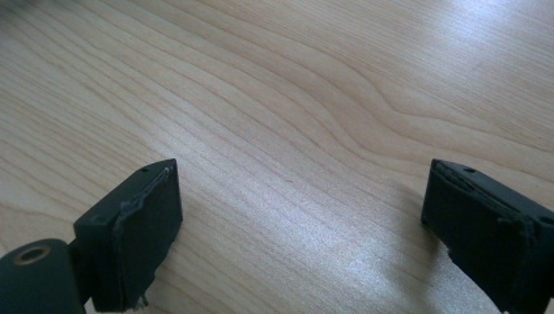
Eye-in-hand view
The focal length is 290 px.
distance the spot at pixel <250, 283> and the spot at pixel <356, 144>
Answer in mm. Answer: Roughly 66 mm.
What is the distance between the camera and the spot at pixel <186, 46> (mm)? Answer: Approximately 142 mm.
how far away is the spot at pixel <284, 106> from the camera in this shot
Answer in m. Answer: The depth is 0.124 m.
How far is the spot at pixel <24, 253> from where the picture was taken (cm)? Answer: Depth: 5.1 cm.
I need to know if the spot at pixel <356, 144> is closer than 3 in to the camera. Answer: no
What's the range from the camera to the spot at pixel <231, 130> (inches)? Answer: That's 4.7 in.
